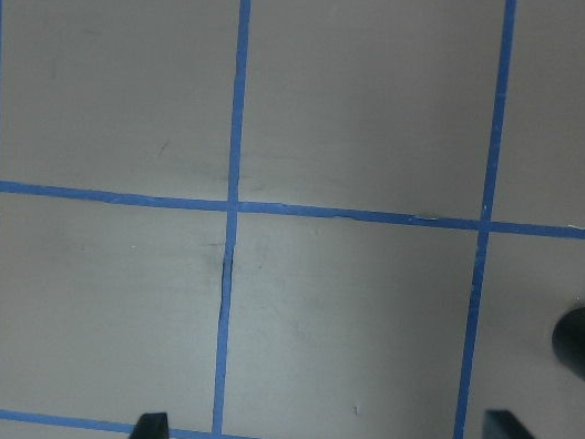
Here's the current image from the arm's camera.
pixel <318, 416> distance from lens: 20 inches.
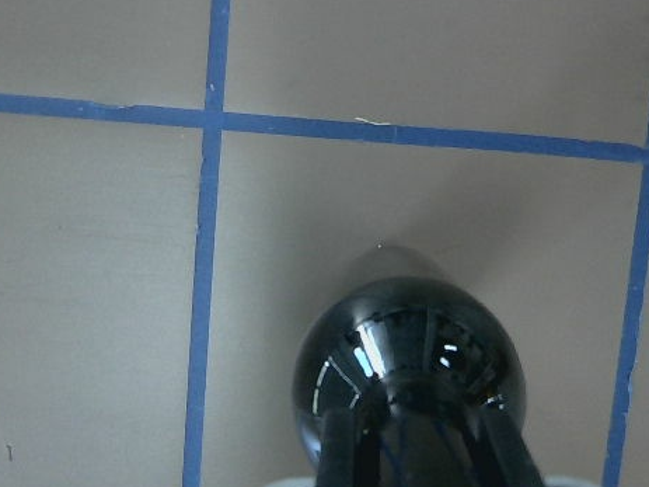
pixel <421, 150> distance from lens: 14 inches.
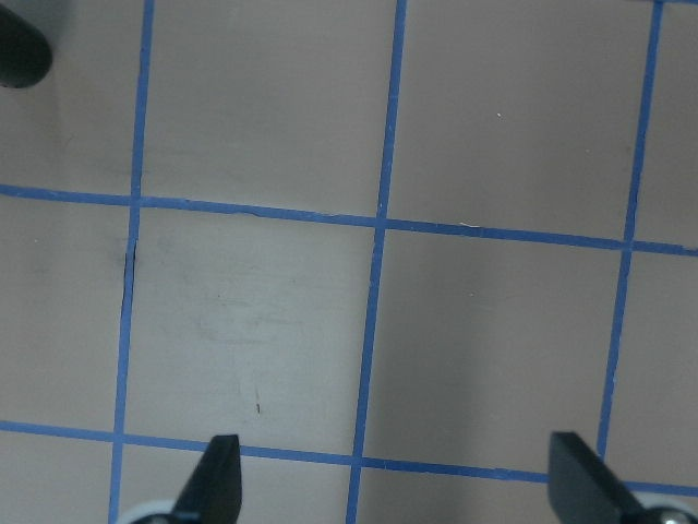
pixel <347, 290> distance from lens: 19 inches.
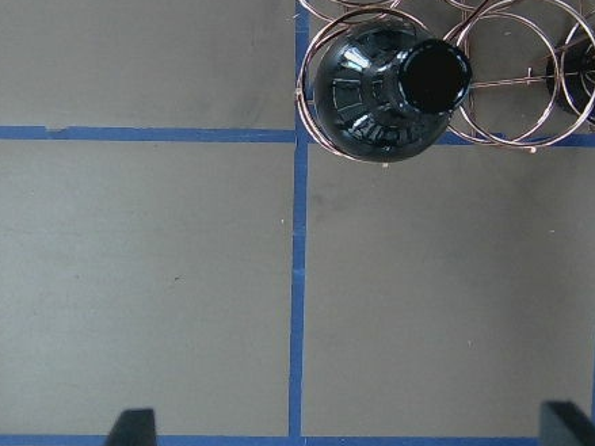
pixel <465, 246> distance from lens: 19 inches.
